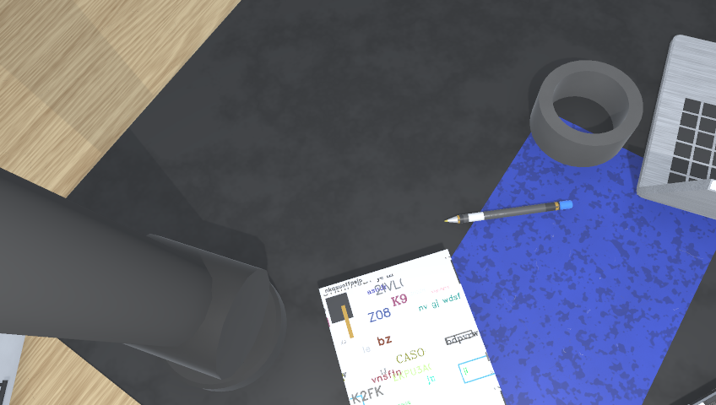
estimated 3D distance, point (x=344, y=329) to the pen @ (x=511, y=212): 0.21 meters
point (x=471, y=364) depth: 0.51 meters
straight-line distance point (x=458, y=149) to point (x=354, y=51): 0.18 meters
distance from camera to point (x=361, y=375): 0.51 meters
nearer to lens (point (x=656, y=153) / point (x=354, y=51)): Point (x=656, y=153)
